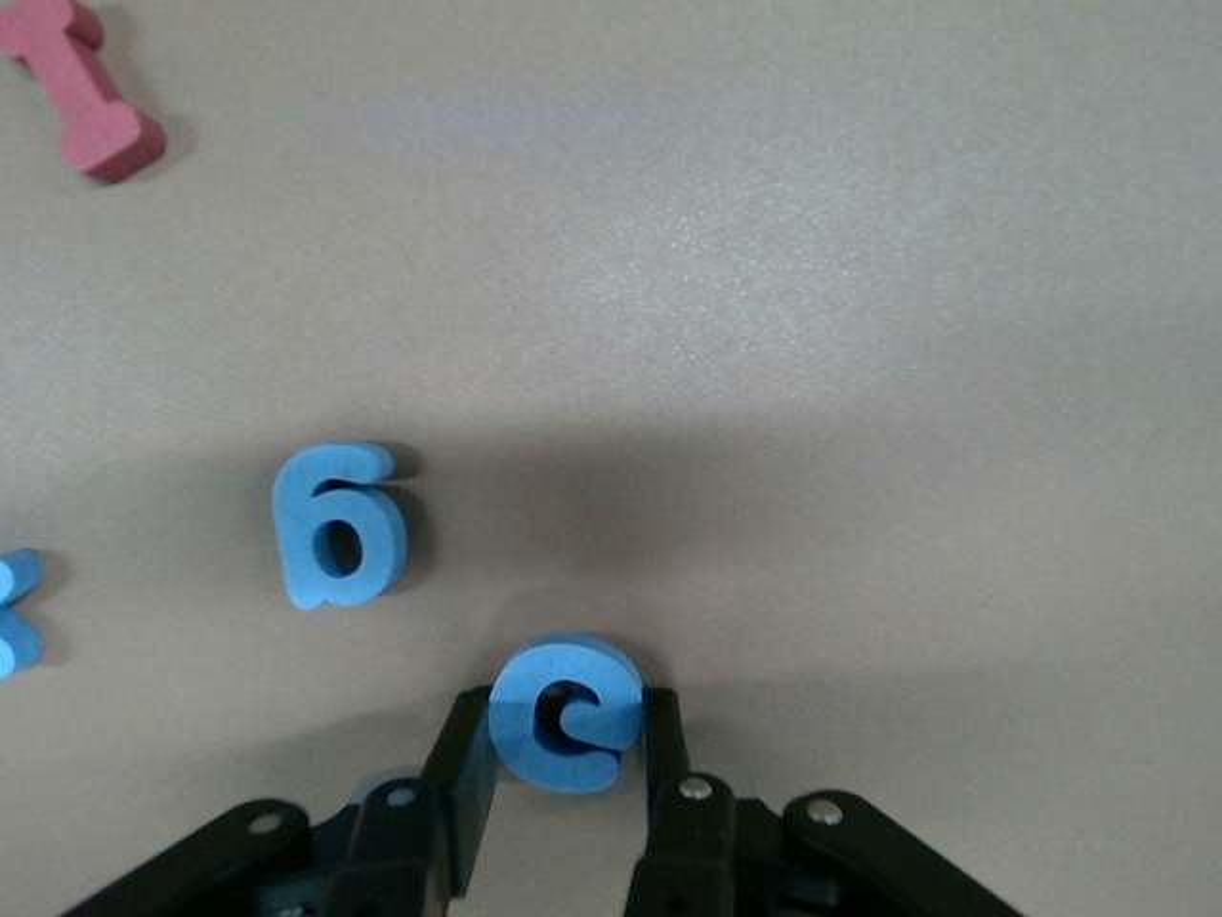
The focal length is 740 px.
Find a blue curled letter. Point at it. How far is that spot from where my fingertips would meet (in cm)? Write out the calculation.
Where the fingertips would meet: pixel (566, 730), depth: about 16.4 cm
Blue curled letter: pixel (569, 759), depth: about 14.6 cm
Forward = object depth - fingertip depth = 14.6 - 16.4 = -1.8 cm
Right of the fingertips: about 0.2 cm
Down from the fingertips: about -0.1 cm
Straight-line distance = sqrt(forward^2 + right^2 + down^2) = sqrt((-1.8)^2 + 0.2^2 + (-0.1)^2) = 1.8 cm
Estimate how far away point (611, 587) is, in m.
0.15
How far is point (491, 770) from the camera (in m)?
0.15
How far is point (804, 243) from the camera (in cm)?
14.5
